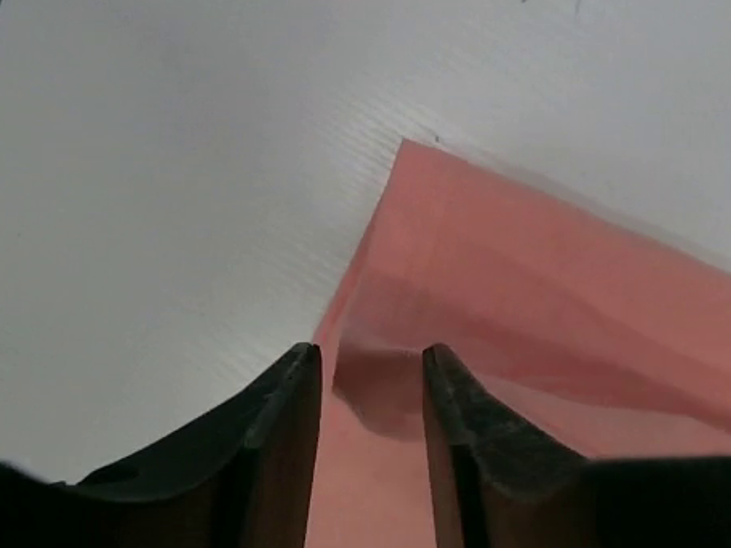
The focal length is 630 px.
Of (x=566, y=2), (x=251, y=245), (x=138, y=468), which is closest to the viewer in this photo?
(x=138, y=468)

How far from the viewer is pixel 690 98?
0.695 feet

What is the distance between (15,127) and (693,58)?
0.262 m

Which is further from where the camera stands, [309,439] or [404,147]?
[404,147]

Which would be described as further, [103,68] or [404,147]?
[103,68]

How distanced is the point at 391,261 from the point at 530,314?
55 millimetres

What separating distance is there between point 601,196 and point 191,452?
181mm

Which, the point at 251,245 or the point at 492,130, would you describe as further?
the point at 251,245

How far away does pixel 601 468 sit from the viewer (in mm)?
34

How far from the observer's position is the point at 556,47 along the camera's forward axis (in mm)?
219

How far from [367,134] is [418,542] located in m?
0.160

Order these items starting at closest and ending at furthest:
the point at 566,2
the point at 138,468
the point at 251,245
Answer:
the point at 138,468, the point at 566,2, the point at 251,245

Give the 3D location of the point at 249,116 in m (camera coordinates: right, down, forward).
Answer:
(-0.044, -0.060, 0.244)

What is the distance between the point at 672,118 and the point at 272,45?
147mm

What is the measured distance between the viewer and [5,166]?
0.267 metres

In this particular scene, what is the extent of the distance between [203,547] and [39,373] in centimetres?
24.5

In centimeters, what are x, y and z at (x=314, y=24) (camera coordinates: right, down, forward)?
(-1.9, -9.2, 23.6)

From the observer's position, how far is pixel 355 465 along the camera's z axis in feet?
0.814

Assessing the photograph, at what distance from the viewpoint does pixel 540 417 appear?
0.230m

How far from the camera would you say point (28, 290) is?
0.886 feet

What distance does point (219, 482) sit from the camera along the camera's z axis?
0.072 m

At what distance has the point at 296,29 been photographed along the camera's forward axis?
23.7cm

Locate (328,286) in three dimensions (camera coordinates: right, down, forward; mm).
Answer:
(-14, 5, 244)
